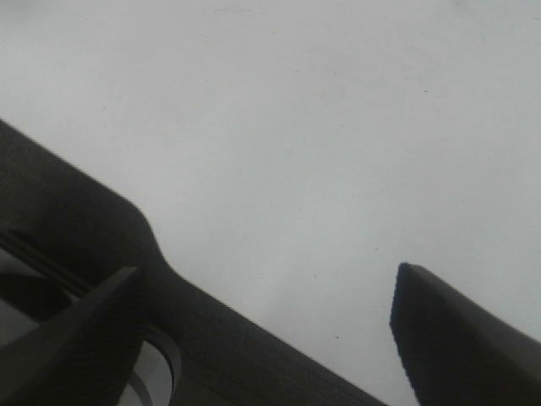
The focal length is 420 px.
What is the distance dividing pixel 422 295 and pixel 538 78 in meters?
0.33

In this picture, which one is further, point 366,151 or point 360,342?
point 366,151

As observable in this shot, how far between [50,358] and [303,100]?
0.926 ft

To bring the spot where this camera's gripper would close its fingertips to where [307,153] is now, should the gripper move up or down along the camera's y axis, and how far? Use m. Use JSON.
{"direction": "up", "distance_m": 0.056}

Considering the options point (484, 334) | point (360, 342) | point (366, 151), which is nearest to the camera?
point (484, 334)

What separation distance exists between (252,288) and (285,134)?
0.384 ft

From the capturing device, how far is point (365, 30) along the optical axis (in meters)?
0.35

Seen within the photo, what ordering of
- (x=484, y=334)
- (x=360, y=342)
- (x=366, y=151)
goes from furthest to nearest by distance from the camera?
(x=366, y=151), (x=360, y=342), (x=484, y=334)

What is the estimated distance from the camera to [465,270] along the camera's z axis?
1.021ft

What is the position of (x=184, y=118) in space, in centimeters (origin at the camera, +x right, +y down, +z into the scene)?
(-6.5, -5.1, 32.0)

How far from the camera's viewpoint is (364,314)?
0.30 meters

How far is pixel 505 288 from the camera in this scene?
0.31 meters

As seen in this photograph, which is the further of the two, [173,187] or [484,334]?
[173,187]

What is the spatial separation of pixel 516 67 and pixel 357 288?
22.6 centimetres

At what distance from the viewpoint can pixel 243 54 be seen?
0.33m

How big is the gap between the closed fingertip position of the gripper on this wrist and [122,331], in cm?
4.1

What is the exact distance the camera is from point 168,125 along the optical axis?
1.043ft

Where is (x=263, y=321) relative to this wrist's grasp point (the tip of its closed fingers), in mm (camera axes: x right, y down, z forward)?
(-5, 62, 173)

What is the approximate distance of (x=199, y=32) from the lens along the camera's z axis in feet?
1.10

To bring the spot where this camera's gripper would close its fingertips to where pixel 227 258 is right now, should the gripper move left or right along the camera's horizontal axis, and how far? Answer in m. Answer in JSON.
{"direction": "left", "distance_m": 0.031}

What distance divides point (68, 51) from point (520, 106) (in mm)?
357

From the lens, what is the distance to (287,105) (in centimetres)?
32.8

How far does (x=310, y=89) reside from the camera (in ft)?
1.09

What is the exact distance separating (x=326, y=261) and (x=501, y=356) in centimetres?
23.3

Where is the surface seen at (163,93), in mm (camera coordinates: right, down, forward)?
(-81, -71, 322)

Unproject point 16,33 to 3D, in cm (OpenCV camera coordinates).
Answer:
(-19.3, -11.7, 32.5)
